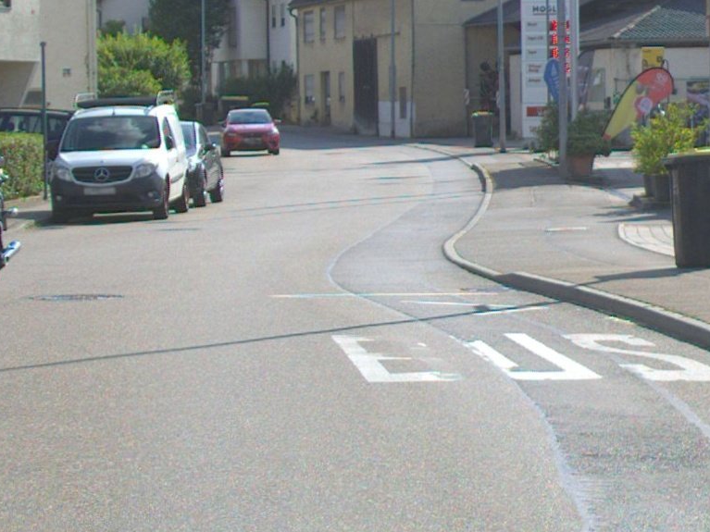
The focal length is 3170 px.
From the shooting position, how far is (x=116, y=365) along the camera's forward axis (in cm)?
1947

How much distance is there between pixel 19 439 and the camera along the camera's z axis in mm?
15387

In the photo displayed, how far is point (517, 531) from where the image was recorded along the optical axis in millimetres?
11880

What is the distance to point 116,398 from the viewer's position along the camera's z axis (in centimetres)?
1752

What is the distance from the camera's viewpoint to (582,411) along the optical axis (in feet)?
55.5

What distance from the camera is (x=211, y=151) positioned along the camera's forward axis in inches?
1994

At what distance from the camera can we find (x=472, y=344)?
839 inches

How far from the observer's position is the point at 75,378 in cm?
1875

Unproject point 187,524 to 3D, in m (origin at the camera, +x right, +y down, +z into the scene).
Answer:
(-0.64, 0.98, 12.18)

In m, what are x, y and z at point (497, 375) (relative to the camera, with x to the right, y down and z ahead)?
(0.86, 0.65, 19.02)

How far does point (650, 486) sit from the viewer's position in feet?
44.6

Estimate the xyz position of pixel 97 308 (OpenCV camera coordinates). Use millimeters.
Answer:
(-2040, 338, 25370)

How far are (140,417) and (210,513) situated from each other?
3.91 m
